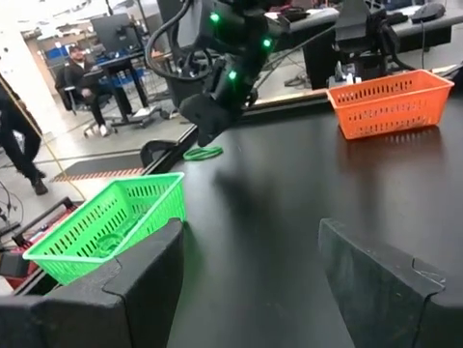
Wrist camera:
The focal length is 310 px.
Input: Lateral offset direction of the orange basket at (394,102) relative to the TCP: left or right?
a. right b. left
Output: a
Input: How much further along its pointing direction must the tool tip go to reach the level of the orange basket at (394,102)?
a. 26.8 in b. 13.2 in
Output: b
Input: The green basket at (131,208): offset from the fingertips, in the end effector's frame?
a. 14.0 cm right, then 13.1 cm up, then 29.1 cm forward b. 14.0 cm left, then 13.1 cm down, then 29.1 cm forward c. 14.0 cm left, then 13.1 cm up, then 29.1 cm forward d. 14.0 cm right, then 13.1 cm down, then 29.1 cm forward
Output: b
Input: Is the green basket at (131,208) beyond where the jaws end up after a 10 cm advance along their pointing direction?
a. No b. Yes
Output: b
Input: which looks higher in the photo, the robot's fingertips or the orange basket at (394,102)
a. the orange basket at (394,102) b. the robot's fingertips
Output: a
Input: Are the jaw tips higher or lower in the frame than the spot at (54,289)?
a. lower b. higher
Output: b
